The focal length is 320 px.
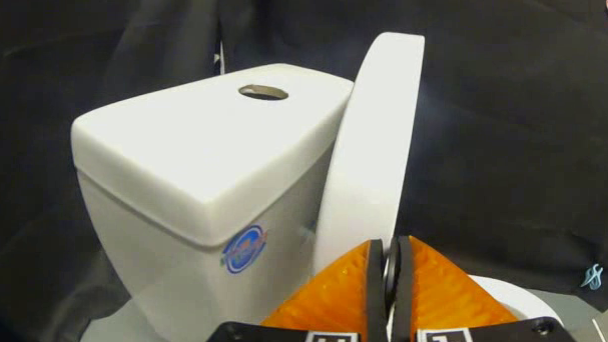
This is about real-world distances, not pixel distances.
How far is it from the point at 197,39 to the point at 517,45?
102.2 cm

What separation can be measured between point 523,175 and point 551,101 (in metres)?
0.332

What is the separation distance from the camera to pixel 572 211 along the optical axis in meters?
0.968

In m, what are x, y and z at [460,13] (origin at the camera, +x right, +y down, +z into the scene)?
(0.446, -0.526, 0.757)

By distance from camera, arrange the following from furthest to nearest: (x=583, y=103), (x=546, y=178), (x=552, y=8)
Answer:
1. (x=546, y=178)
2. (x=583, y=103)
3. (x=552, y=8)

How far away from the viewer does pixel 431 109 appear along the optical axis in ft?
3.180

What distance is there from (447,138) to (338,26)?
56.5 cm

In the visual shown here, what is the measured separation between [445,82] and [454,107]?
0.101 m

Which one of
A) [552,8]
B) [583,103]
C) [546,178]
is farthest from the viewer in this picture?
[546,178]

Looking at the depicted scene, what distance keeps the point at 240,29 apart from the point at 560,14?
3.563 feet

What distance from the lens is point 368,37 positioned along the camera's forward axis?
2.992 ft

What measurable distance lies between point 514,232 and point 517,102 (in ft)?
2.140

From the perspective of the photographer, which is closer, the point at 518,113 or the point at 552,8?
the point at 552,8

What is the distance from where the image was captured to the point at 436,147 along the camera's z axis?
1038 mm

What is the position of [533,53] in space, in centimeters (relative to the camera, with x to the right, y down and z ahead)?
(68.7, -38.9, 73.2)

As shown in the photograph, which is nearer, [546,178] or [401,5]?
[401,5]

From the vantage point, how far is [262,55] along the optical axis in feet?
3.574

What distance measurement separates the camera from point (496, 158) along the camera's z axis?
0.975 m

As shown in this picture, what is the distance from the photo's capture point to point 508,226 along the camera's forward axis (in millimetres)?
1108

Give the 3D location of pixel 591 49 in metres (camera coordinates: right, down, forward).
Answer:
(0.887, -0.398, 0.636)

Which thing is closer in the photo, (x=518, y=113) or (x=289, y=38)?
(x=518, y=113)

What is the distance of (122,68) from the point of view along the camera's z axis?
801mm

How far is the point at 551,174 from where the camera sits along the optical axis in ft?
3.031
